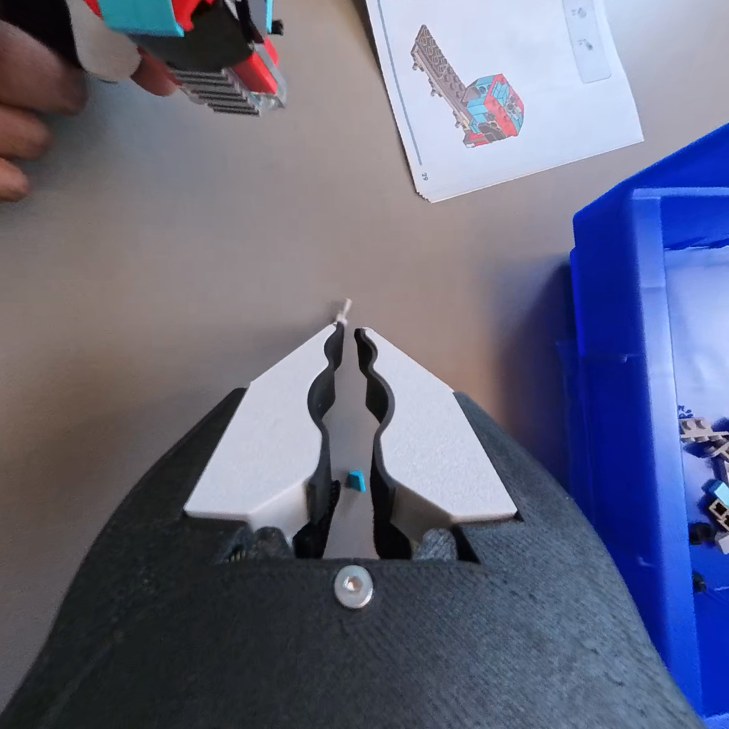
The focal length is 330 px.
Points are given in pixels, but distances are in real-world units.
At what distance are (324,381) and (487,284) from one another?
114 mm

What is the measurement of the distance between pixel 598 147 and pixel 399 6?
12.5cm

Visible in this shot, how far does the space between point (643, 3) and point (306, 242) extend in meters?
0.229

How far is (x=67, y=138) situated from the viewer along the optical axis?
145 millimetres

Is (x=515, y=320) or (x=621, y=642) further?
(x=515, y=320)

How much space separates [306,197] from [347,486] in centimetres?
14.3

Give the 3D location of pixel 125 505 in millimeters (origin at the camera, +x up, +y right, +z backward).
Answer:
(-28, -47, -64)

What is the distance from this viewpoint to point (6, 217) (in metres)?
0.141

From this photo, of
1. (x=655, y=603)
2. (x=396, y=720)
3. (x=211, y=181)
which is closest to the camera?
(x=396, y=720)

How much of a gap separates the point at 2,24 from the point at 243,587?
0.173m

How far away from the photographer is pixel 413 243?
16.7 cm

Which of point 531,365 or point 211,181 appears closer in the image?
point 211,181

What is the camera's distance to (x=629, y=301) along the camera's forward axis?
0.414 ft

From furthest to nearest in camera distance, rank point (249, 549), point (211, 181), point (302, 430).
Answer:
point (211, 181) > point (302, 430) > point (249, 549)

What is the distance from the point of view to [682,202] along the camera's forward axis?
0.423 ft

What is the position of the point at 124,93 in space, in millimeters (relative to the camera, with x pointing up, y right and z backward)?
(126, -112, -148)

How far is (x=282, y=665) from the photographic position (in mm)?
43

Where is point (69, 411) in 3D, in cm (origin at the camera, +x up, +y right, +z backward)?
(-2.1, -13.4, -14.5)

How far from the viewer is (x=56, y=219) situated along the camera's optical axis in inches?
5.68

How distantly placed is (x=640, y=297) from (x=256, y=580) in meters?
0.149

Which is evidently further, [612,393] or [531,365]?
[531,365]

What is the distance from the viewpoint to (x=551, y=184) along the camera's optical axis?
17.7 cm

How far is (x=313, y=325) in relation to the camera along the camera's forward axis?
16.1 centimetres
